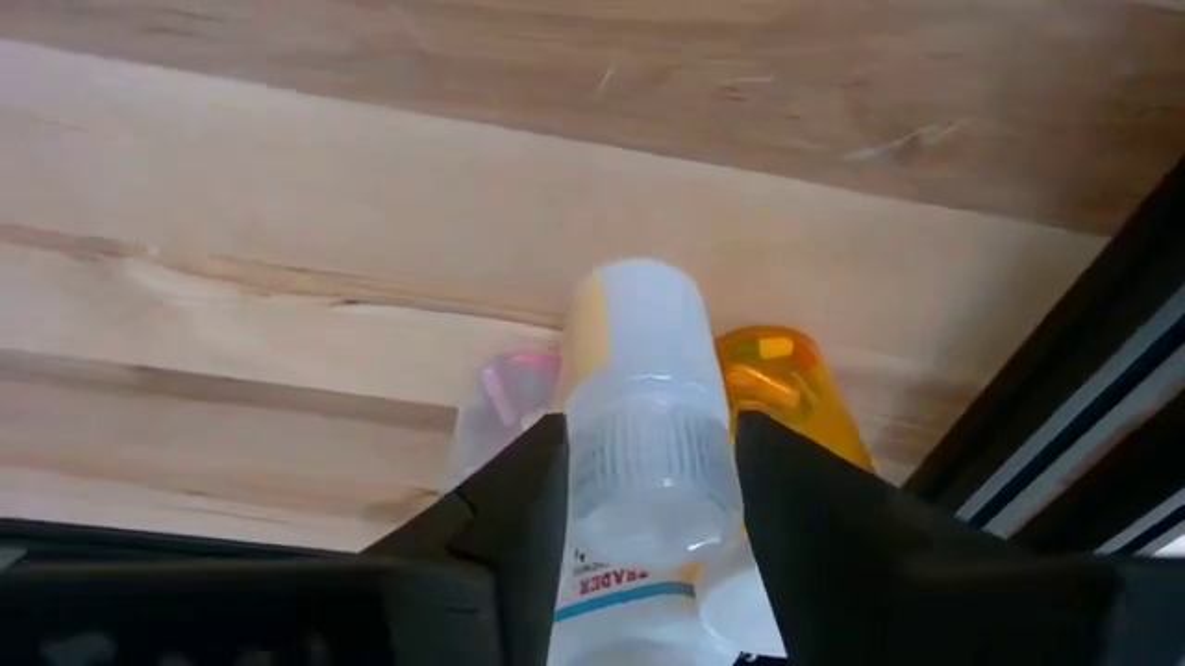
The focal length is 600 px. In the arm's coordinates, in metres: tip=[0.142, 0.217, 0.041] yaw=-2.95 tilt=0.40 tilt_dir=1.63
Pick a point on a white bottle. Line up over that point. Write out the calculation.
White bottle: at (637, 435)
Where the gripper would land: (663, 433)
Offset right in the picture ≈ -0.005 m
Offset up in the picture ≈ 0.004 m
Picture right, in the arm's axes = (cos(yaw), sin(yaw)) = (cos(-2.95), sin(-2.95)) = (-0.982, -0.190)
Picture up, in the arm's axes = (-sin(yaw), cos(yaw)) = (0.190, -0.982)
Move = offset right × picture right + offset up × picture up = -0.005 × (-0.982, -0.190) + 0.004 × (0.190, -0.982) = (0.006, -0.003) m
Goal = tip + move = (0.142, 0.217) + (0.006, -0.003) = (0.148, 0.214) m
Distance to move = √(0.006² + (-0.003)²) = 0.007 m
Already lined up (within 0.02 m)? 0.007 < 0.02, so yes
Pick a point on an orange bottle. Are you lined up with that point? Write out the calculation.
Orange bottle: at (787, 378)
Where the gripper would land: (663, 433)
Offset right in the picture ≈ 0.032 m
Offset up in the picture ≈ -0.019 m (measured parallel to the ground, though from here the point appears above the landing spot)
Picture right, in the arm's axes = (cos(yaw), sin(yaw)) = (cos(-2.95), sin(-2.95)) = (-0.982, -0.190)
Picture up, in the arm's axes = (-sin(yaw), cos(yaw)) = (0.190, -0.982)
Move = offset right × picture right + offset up × picture up = 0.032 × (-0.982, -0.190) + (-0.019) × (0.190, -0.982) = (-0.035, 0.013) m
Goal = tip + move = (0.142, 0.217) + (-0.035, 0.013) = (0.107, 0.230) m
Distance to move = √((-0.035)² + 0.013²) = 0.037 m
Lined up (within 0.02 m)? 0.037 ≥ 0.02, so no
